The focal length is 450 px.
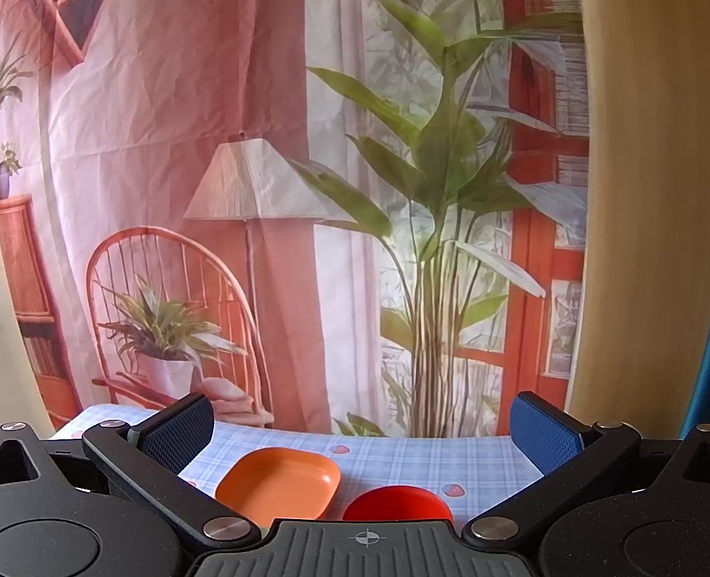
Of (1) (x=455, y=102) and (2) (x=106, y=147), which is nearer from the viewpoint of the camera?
(1) (x=455, y=102)

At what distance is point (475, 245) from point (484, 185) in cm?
8.6

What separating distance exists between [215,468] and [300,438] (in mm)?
146

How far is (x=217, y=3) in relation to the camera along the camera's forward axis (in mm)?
597

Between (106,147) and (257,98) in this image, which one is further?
(106,147)

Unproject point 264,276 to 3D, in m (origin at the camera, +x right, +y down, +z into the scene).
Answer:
(-0.145, -0.018, 0.722)

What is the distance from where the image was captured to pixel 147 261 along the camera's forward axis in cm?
77.2

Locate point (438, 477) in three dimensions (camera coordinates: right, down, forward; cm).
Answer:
(11.1, 25.3, 56.7)

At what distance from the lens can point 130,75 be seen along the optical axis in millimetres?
672

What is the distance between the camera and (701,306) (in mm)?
553

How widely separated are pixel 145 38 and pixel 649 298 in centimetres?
91.6

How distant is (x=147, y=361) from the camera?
0.851m

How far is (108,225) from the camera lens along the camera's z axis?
773 mm

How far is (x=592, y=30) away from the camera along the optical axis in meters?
0.483

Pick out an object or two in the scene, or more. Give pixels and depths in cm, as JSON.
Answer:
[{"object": "wooden panel", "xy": [645, 167], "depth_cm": 52.0}, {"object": "red round bowl", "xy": [399, 504], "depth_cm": 48.4}]

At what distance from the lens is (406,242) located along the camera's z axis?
2.128 feet

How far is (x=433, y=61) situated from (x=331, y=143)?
0.186 m
